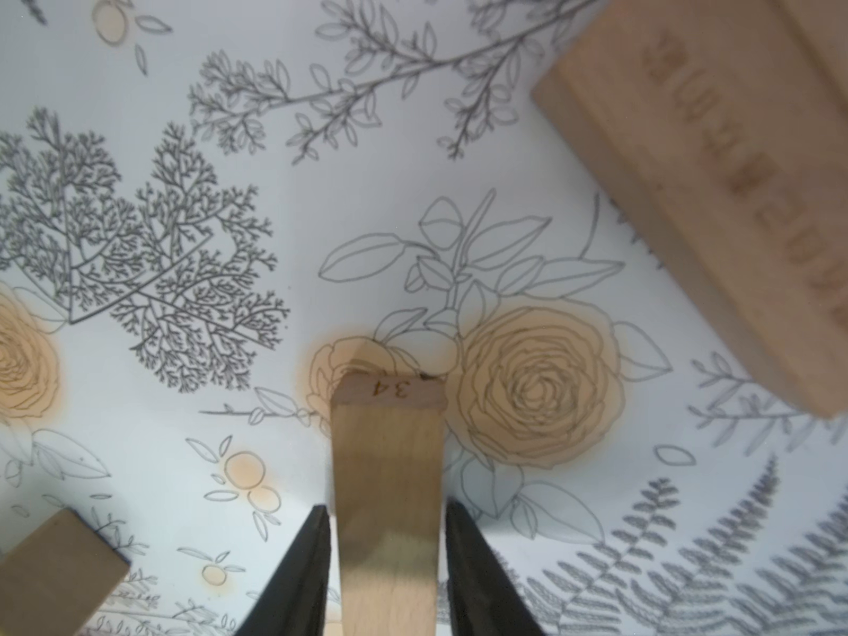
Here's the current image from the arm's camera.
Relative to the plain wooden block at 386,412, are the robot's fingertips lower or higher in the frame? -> Lower
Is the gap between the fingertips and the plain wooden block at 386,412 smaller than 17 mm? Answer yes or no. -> No
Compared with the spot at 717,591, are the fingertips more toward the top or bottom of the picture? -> Top
